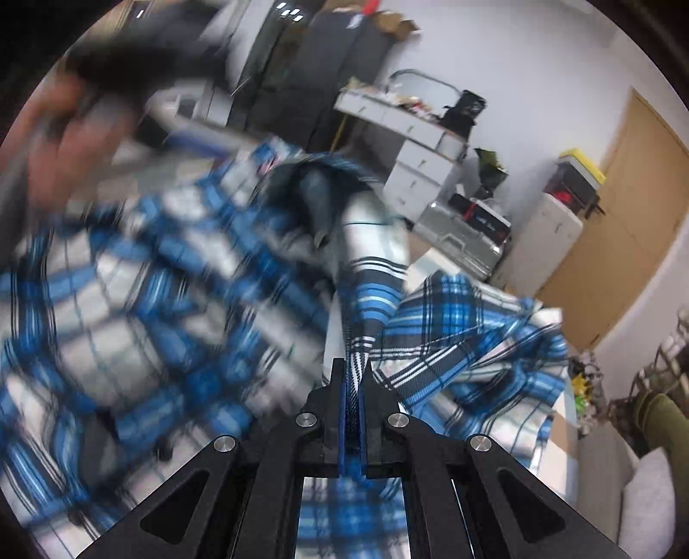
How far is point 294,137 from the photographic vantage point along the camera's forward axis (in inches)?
62.23

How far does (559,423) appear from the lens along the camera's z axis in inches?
7.93

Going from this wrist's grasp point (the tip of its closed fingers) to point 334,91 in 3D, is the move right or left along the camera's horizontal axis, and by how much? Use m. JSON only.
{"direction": "left", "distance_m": 0.121}

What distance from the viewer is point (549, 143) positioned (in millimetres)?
1061

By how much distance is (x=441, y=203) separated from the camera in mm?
1145

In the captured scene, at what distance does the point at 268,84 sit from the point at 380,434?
7.635ft

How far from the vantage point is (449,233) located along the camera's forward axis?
3.603 ft

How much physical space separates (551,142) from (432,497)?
1.815 m

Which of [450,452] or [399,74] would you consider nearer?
[450,452]

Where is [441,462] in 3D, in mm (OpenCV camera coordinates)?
(23, 43, 56)

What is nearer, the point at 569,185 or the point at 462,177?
the point at 569,185

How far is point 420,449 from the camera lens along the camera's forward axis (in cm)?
6.2

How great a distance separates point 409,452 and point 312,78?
196.0 cm

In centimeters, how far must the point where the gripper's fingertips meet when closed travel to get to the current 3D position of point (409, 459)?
7.1

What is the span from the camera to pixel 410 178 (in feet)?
4.262

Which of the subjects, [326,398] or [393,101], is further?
[393,101]

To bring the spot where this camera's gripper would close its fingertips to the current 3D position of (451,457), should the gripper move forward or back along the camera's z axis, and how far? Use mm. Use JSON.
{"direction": "back", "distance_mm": 68}

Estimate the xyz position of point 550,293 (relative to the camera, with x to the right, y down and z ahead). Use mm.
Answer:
(1274, -16, 1374)

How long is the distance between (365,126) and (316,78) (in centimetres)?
50.5

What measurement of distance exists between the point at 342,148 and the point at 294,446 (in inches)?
75.35

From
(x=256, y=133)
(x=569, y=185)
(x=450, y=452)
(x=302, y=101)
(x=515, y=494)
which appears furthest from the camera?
(x=256, y=133)

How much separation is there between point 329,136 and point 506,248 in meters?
1.333

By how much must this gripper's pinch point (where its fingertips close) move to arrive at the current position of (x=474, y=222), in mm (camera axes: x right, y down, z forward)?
(530, -361, 917)

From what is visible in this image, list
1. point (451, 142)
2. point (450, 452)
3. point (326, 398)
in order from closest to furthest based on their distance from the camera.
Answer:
point (450, 452) → point (326, 398) → point (451, 142)

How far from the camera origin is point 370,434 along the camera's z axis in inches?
2.89

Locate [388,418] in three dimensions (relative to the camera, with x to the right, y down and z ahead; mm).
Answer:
(11, 38, 77)

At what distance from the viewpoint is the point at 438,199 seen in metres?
1.182
